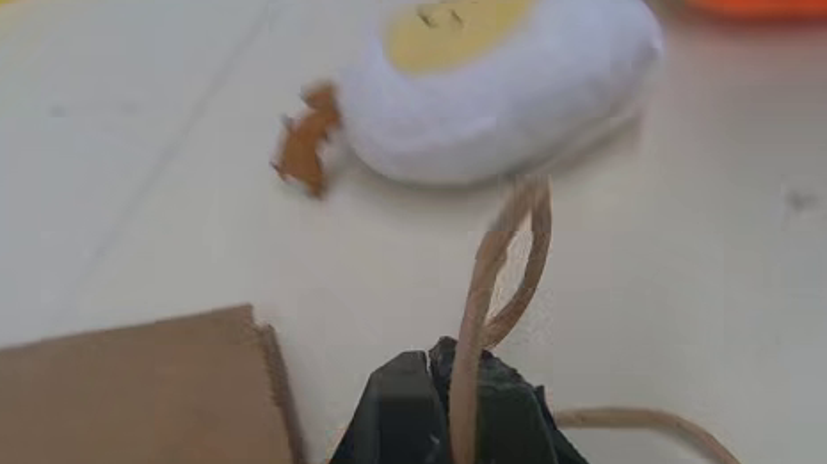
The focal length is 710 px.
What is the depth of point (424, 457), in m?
0.066
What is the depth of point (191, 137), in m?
0.287
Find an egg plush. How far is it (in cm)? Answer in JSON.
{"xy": [495, 77], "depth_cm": 18.3}
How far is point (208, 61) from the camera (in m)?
0.320
